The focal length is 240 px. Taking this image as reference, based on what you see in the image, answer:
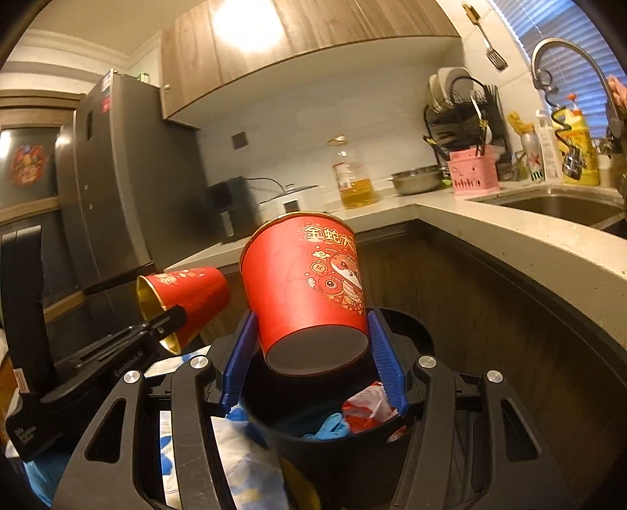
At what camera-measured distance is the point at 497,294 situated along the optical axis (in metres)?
0.32

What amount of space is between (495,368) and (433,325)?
441 mm

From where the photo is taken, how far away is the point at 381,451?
156 millimetres

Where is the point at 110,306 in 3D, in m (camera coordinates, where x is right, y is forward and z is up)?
(-0.983, 0.857, -0.243)

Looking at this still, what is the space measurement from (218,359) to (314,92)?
140.4 centimetres

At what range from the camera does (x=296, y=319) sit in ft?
0.32

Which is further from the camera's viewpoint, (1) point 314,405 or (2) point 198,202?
(2) point 198,202

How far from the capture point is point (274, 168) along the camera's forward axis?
1.26 meters

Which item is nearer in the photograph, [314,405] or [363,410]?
[363,410]

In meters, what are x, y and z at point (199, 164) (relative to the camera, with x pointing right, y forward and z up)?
(-0.673, 1.265, 0.553)

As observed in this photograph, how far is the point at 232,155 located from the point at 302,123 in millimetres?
444

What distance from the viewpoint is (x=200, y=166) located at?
1268 millimetres

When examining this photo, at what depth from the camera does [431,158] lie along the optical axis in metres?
1.13

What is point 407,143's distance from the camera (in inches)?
44.43

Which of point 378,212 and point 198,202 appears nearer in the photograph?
point 378,212

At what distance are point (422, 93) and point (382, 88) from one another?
0.23 meters

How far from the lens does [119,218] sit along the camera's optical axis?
0.71 metres
